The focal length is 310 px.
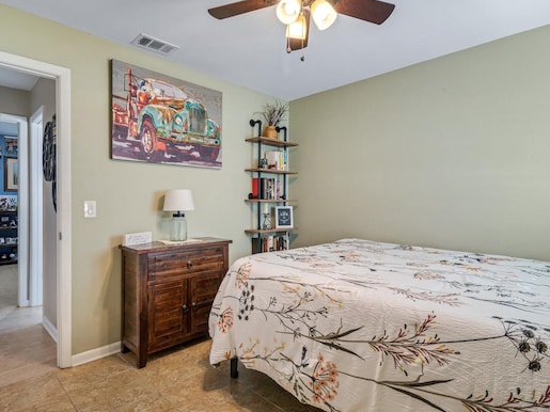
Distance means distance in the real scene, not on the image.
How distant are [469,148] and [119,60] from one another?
2953mm

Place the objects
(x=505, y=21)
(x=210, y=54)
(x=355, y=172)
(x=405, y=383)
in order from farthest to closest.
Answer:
1. (x=355, y=172)
2. (x=210, y=54)
3. (x=505, y=21)
4. (x=405, y=383)

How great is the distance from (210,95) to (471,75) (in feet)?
7.60

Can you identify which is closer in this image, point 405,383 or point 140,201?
point 405,383

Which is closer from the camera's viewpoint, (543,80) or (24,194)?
(543,80)

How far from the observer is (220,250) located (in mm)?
2697

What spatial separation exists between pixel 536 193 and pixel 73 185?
11.2 feet

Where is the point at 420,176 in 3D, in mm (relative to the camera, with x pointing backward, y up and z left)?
(-2842, 268, -1340)

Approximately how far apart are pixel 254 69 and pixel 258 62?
17 cm

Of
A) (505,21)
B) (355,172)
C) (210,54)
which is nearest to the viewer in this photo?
(505,21)

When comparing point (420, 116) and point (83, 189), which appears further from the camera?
point (420, 116)

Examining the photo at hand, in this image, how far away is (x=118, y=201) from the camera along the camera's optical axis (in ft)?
8.20

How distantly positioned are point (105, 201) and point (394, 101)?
9.04ft

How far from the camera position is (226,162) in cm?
328

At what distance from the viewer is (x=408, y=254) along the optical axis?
2.32m

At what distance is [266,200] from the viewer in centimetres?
351

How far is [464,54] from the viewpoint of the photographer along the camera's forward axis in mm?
2584

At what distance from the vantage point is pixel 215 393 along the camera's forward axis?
1.92 meters

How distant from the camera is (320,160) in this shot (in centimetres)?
362

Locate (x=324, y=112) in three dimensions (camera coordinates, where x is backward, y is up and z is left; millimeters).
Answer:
(-3582, 1081, -569)

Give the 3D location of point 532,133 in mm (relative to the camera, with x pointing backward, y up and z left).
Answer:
(-2288, 531, -1903)

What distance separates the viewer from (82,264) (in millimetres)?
2319

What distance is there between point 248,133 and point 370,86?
1.38 metres
